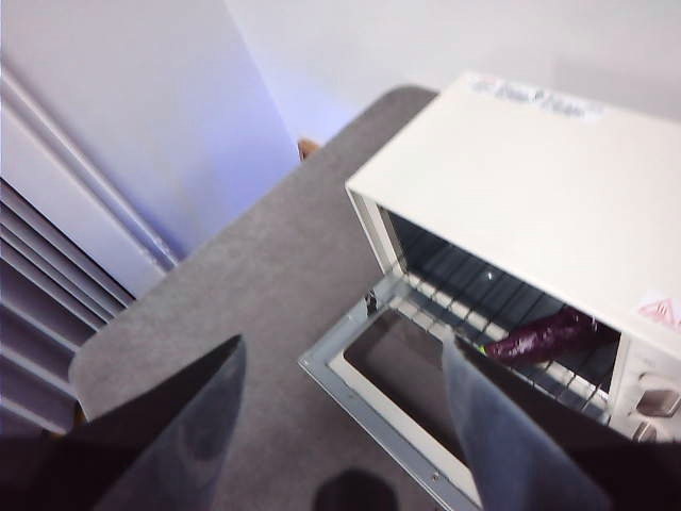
Input: What is the Euclidean distance from the gripper fingertips to the eggplant? Roughly is fine.
Output: 34 centimetres.
Input: What is the Euclidean distance from the gripper fingertips to the oven? Roughly is fine.
Output: 32 centimetres.
